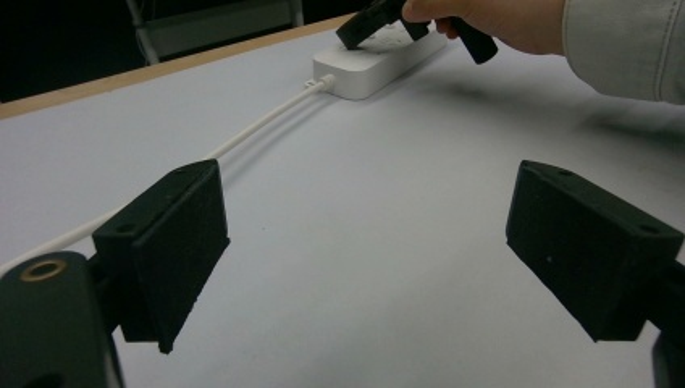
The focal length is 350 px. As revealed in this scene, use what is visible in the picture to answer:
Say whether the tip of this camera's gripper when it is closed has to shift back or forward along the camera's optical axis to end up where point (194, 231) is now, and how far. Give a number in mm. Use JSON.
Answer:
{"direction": "back", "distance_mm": 28}

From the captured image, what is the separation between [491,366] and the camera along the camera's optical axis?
164 mm

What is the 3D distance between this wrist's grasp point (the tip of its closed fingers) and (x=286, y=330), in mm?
104

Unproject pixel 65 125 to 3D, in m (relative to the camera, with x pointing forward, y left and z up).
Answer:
(0.339, 0.270, 0.067)

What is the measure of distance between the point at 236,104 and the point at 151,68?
0.21m

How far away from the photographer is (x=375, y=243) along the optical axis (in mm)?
222

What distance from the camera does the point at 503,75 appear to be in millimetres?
396

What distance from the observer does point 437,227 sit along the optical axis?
23.0 cm

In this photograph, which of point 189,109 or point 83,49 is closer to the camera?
point 189,109

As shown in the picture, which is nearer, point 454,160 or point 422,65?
point 454,160

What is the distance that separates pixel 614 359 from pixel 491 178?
0.444 feet

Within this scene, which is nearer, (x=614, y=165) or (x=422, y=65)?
(x=614, y=165)

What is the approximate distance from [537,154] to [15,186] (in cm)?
41.6

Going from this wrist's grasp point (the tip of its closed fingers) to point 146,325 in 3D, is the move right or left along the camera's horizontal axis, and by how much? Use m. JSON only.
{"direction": "left", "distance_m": 0.050}

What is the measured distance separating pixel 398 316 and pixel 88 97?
402mm

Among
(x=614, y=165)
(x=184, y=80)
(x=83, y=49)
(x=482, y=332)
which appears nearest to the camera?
(x=482, y=332)

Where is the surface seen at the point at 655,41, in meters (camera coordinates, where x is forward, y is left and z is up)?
(0.239, -0.214, 0.105)

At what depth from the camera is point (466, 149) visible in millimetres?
293

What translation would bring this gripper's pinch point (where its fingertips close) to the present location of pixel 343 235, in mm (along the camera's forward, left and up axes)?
(116, 9, -24)

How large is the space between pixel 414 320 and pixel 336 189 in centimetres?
11.2

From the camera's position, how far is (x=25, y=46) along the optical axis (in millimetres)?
1393

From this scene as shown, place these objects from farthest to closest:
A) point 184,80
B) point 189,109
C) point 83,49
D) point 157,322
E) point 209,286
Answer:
point 83,49 > point 184,80 > point 189,109 > point 209,286 > point 157,322

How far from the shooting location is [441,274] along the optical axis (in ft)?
0.67

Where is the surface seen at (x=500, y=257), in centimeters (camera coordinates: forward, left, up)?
(21.0, -9.4, -3.8)

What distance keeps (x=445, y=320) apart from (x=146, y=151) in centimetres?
27.5

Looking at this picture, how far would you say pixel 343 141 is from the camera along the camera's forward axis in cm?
30.5

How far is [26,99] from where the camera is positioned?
1.356 ft
